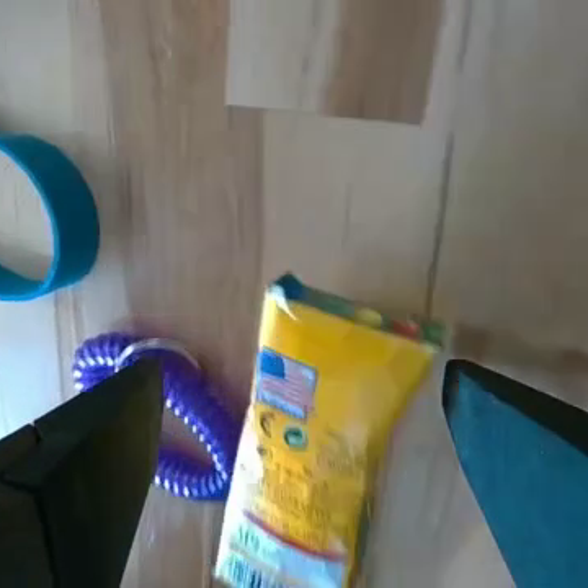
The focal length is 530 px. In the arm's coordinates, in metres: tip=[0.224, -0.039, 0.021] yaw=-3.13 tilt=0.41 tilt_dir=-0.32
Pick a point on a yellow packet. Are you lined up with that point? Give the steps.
Yellow packet: pixel (324, 433)
Spot straight below the gripper: (302, 390)
Offset right in the picture ≈ 0.005 m
Offset up in the picture ≈ -0.010 m
Picture right, in the arm's axes = (cos(yaw), sin(yaw)) = (cos(-3.13), sin(-3.13)) = (-1.000, -0.012)
Picture up, in the arm's axes = (-sin(yaw), cos(yaw)) = (0.012, -1.000)
Move = offset right × picture right + offset up × picture up = 0.005 × (-1.000, -0.012) + (-0.010) × (0.012, -1.000) = (-0.005, 0.010) m
Goal = tip + move = (0.224, -0.039) + (-0.005, 0.010) = (0.219, -0.029) m
Length of the move = √((-0.005)² + 0.010²) = 0.011 m
Lined up (within 0.02 m)? 0.011 < 0.02, so yes
